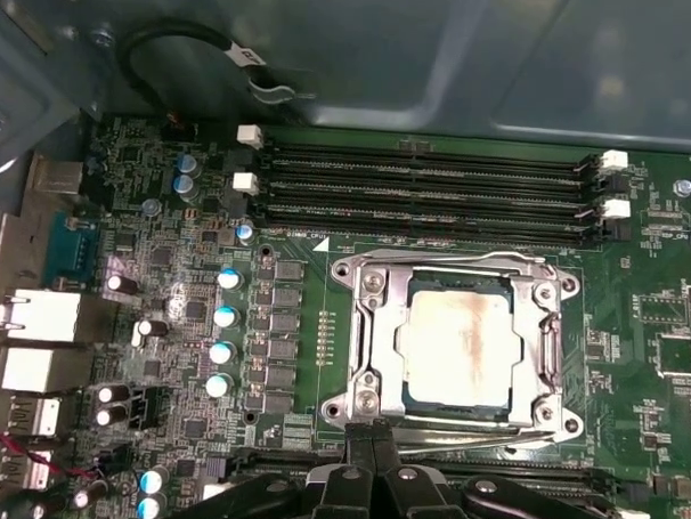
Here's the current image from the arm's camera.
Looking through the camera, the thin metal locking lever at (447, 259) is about nineteen centimetres away.
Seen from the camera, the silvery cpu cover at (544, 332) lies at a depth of eighteen centimetres.
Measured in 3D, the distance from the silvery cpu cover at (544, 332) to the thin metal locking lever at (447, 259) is five centimetres.
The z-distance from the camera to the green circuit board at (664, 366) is eighteen centimetres.
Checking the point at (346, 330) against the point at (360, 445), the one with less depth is the point at (360, 445).
